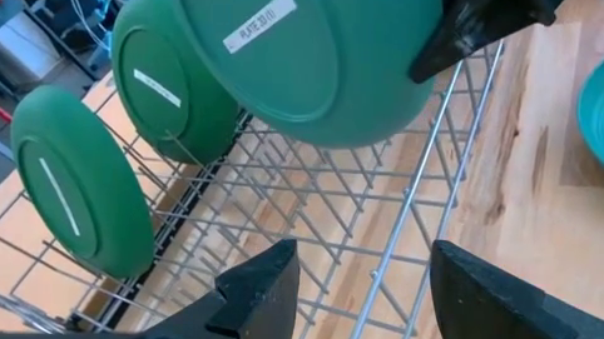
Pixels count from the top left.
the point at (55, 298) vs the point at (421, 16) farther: the point at (55, 298)
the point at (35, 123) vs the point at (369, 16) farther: the point at (35, 123)
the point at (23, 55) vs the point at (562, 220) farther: the point at (23, 55)
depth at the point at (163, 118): 58.1 cm
